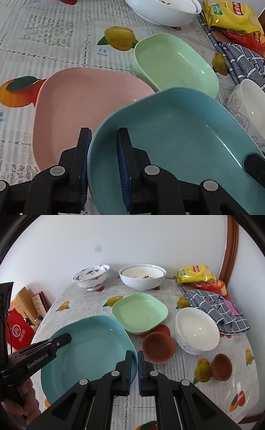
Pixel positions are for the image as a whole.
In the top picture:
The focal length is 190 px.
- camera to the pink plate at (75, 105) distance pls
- 21 centimetres.
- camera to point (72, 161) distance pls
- 9 centimetres.
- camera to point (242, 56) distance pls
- 37 centimetres.
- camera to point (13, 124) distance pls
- 18 centimetres.
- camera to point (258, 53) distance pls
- 48 centimetres.
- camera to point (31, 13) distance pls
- 26 centimetres.
